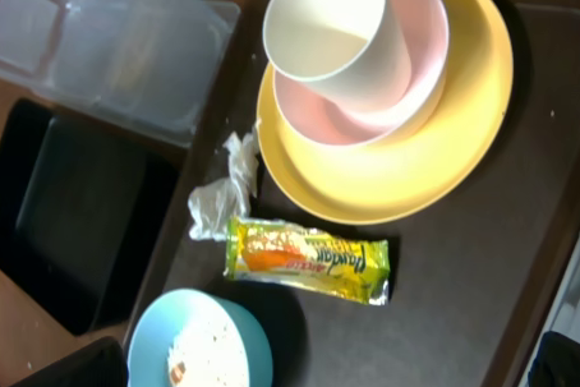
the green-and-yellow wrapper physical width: 4.2 cm.
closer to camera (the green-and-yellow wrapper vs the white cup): The white cup.
